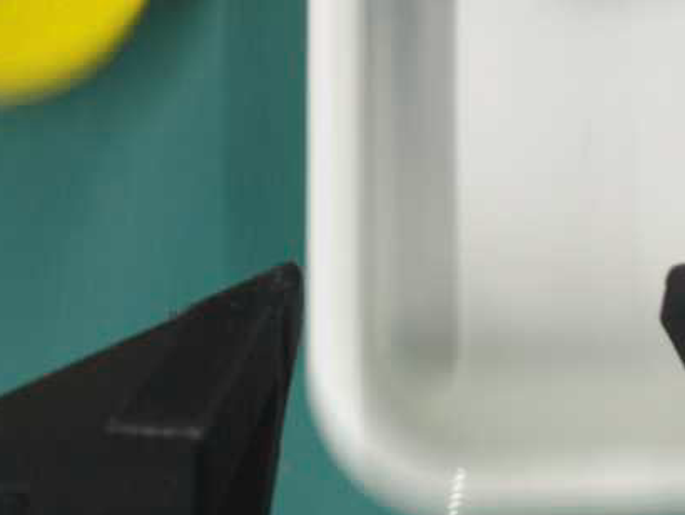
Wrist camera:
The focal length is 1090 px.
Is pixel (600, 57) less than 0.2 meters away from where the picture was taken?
No
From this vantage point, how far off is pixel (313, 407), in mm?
Roughly 245 millimeters
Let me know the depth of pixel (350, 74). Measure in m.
Roughly 0.204 meters
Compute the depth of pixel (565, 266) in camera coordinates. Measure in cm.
Roughly 25.6 centimeters
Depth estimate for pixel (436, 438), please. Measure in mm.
Roughly 212 millimeters
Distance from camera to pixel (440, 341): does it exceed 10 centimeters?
Yes
